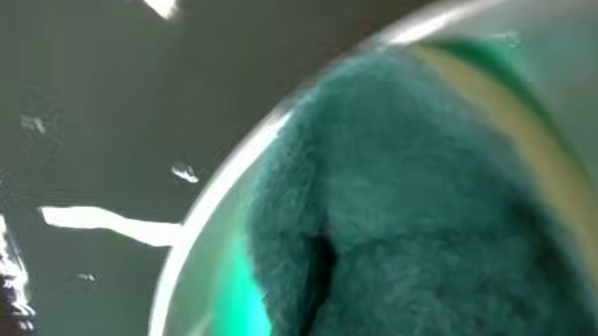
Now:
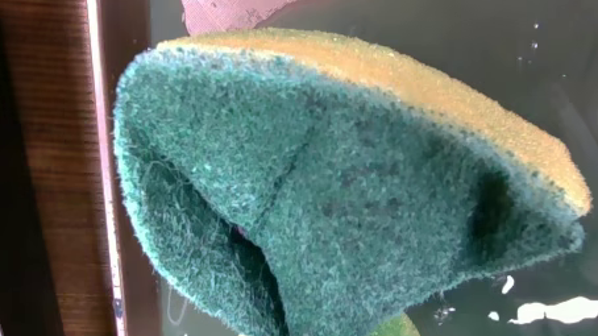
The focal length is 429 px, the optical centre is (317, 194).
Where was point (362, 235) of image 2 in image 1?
moved
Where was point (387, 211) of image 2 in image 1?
moved
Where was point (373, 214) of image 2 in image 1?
moved
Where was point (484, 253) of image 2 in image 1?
on the gripper
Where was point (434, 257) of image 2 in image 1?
moved
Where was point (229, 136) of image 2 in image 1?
moved
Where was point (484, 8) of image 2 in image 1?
out of view
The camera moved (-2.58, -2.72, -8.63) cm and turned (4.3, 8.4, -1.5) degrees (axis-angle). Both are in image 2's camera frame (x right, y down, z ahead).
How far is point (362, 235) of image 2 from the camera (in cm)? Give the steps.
Same point in image 1: it moved, so can't triangulate
Depth by eye ≈ 6.3 cm
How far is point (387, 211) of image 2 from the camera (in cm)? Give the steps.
Same point in image 1: it moved, so can't triangulate
Depth by eye ≈ 6.1 cm
